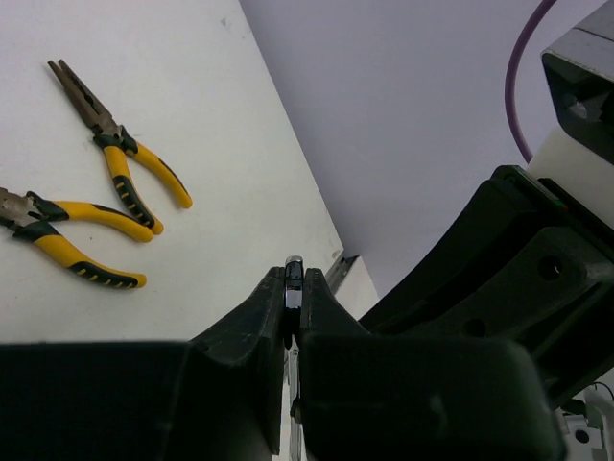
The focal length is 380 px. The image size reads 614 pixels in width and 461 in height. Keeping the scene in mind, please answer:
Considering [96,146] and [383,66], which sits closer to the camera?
[96,146]

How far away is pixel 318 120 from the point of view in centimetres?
74.3

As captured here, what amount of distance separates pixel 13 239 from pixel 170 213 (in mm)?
143

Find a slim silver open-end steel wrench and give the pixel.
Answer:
[295,265]

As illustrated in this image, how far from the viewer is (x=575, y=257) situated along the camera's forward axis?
0.365 ft

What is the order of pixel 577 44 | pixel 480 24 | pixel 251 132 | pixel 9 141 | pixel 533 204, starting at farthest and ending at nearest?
pixel 480 24
pixel 251 132
pixel 9 141
pixel 533 204
pixel 577 44

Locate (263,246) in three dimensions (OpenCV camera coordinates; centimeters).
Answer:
(-6.2, 1.4, 50.1)

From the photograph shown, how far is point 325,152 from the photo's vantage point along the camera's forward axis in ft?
2.48

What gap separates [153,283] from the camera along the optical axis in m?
0.32

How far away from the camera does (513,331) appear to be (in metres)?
0.12

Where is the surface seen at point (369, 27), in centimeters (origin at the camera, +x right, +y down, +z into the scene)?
(10.8, -37.3, 66.6)

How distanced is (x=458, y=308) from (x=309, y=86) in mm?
672

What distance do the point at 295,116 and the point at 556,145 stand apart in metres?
0.66

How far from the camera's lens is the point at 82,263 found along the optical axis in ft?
0.85

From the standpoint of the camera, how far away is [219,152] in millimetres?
475

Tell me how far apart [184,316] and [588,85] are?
1.074 ft

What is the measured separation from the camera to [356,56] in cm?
68.7

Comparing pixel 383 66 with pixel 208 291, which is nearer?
pixel 208 291
